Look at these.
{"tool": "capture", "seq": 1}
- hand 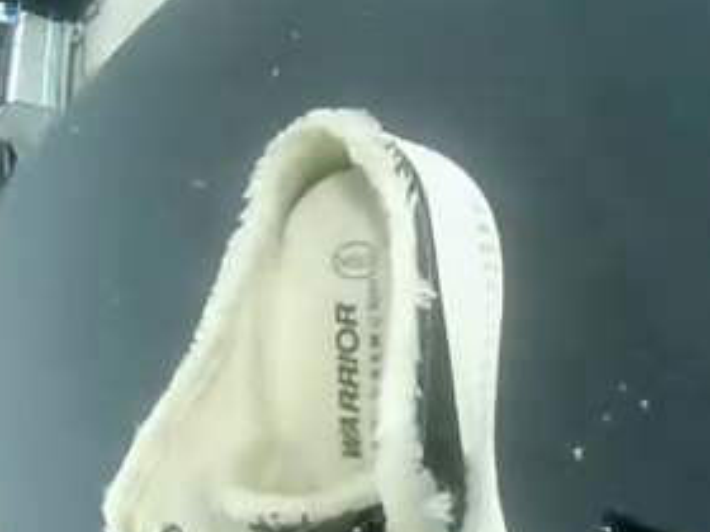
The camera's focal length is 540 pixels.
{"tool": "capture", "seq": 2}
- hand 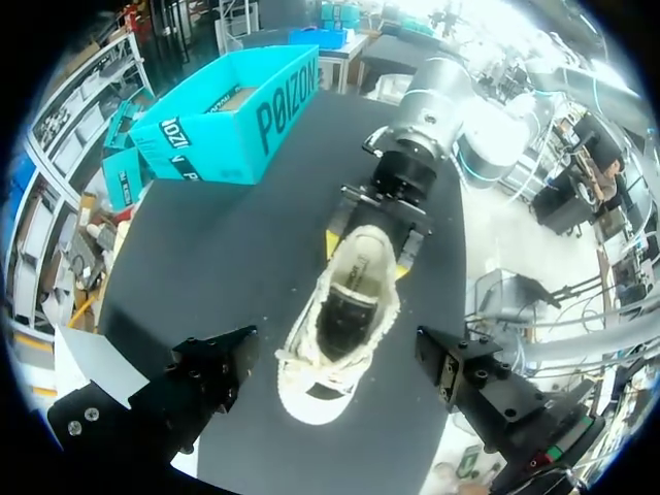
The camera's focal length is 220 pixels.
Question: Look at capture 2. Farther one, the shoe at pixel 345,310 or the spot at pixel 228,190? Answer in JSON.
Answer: {"answer": "spot at pixel 228,190"}

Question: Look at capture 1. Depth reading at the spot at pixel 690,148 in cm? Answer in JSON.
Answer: {"answer_cm": 14.2}

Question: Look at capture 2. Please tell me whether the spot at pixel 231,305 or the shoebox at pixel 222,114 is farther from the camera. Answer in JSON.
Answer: {"answer": "spot at pixel 231,305"}

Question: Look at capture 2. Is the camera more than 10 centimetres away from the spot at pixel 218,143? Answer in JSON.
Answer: {"answer": true}

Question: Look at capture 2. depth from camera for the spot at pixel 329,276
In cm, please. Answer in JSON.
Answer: {"answer_cm": 21.3}

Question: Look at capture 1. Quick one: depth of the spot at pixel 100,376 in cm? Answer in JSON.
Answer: {"answer_cm": 28.9}

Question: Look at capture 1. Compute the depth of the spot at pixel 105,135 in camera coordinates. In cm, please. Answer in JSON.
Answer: {"answer_cm": 30.0}

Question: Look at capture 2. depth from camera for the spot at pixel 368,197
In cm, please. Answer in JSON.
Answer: {"answer_cm": 28.2}

